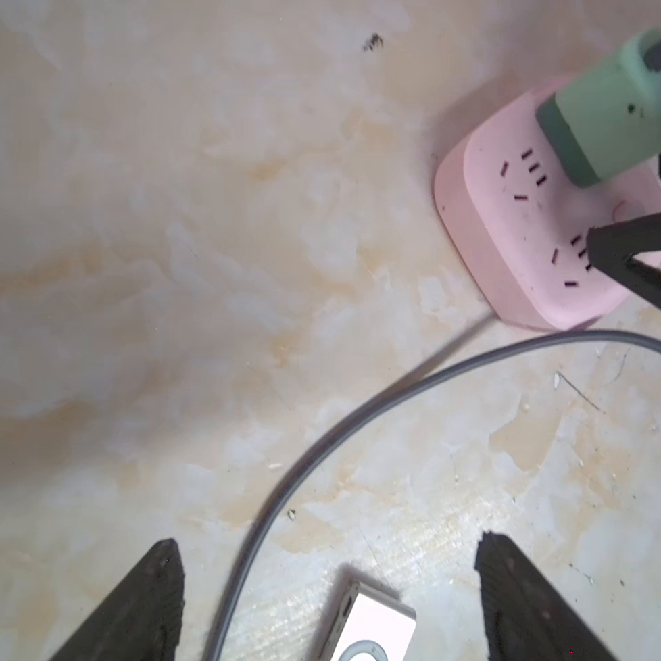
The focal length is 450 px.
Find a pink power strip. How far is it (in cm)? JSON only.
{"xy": [516, 212], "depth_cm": 19.4}
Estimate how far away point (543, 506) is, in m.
0.216
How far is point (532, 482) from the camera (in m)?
0.216
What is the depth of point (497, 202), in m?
0.192
